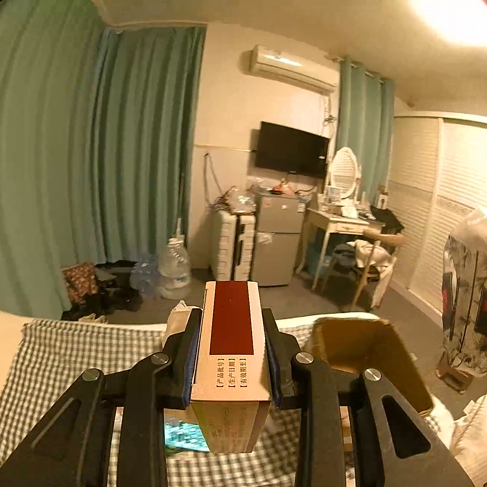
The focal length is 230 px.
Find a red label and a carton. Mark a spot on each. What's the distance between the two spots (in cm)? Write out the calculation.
Red label: at (231, 318), depth ≈ 10.5 cm
Carton: at (231, 396), depth ≈ 7.1 cm
Offset in the image plane ≈ 2.1 cm
Depth offset = 10.5 − 7.1 = 3.4 cm
Total distance = √(offset in the image plane² + depth offset²) = √(2.1² + 3.4²) = 4.0 cm
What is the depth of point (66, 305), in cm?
128.3
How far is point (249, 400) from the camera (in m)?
0.070
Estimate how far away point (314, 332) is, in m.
0.439
